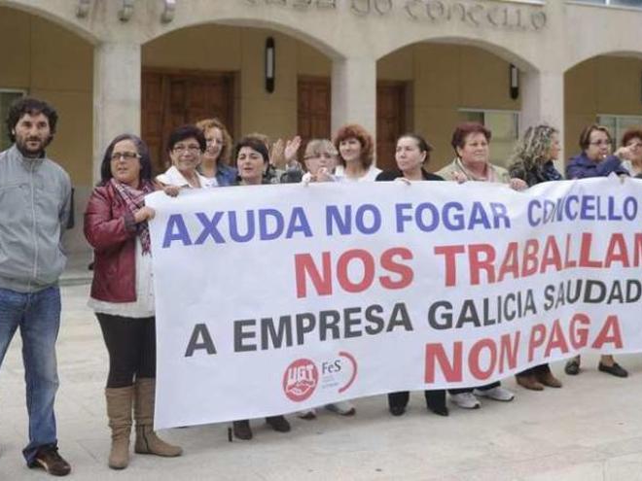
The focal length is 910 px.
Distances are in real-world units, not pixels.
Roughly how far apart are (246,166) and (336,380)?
151 cm

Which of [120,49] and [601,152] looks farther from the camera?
[120,49]

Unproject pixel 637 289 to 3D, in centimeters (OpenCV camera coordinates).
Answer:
(252, 39, 722)

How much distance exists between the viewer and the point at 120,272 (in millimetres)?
4982

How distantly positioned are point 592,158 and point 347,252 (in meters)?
2.85

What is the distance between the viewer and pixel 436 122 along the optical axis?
18997 millimetres

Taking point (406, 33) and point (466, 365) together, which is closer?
point (466, 365)

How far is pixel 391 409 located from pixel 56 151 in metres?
11.0

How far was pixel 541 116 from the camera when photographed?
649 inches

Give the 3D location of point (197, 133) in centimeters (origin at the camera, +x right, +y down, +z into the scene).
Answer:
(-78, -68, 577)

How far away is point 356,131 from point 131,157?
1.99 meters

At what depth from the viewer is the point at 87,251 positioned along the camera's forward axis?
52.9 ft

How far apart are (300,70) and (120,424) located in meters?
13.4

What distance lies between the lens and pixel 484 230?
6.28 meters

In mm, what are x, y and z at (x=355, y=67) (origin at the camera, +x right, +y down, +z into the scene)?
(567, -2843, 14954)

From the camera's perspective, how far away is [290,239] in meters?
5.59

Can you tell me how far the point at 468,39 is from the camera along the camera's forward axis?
1581 cm

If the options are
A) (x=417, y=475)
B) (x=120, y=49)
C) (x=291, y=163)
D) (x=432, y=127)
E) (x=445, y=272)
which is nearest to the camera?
(x=417, y=475)

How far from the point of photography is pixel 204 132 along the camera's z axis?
22.2ft

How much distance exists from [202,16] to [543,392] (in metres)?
8.91

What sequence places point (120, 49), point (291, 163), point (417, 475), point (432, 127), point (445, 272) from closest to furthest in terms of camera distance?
point (417, 475)
point (445, 272)
point (291, 163)
point (120, 49)
point (432, 127)

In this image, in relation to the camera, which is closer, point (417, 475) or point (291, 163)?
point (417, 475)

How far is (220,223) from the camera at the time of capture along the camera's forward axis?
17.6ft
